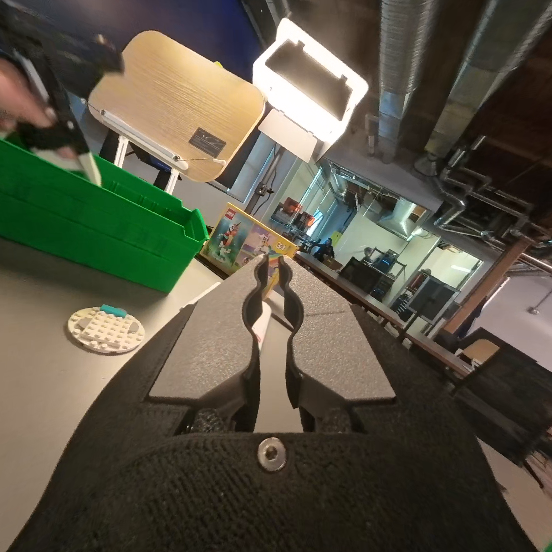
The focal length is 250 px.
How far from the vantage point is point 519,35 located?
1832 mm

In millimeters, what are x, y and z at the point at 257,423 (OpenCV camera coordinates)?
(-18, 142, 240)

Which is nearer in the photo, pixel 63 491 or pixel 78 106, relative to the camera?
pixel 63 491

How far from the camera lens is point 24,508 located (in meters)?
0.117

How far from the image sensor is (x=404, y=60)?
245.3 centimetres

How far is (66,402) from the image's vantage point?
0.545ft

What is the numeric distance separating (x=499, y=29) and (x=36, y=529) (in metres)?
3.072

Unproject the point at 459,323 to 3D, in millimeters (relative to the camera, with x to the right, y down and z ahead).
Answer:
(3143, 824, 4331)

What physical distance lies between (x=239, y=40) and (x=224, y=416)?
2.201 meters

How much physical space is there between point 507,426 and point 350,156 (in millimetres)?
4592

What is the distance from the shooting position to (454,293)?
1818 mm

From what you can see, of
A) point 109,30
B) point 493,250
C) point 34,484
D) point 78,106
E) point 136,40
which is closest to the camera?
point 34,484

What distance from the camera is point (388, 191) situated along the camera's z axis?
5027mm

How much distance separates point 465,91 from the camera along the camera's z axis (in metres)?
2.465

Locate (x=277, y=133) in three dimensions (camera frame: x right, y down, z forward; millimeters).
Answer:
(3, -419, 752)

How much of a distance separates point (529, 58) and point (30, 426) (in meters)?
3.612

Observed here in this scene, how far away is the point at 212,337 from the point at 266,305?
0.423m

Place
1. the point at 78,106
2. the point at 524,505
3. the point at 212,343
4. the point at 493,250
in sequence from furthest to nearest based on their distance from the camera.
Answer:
1. the point at 493,250
2. the point at 78,106
3. the point at 524,505
4. the point at 212,343

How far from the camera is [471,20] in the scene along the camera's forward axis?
2270 millimetres

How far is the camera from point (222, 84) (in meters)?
0.536

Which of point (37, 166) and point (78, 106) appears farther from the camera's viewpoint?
point (78, 106)

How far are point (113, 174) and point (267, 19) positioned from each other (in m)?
1.806
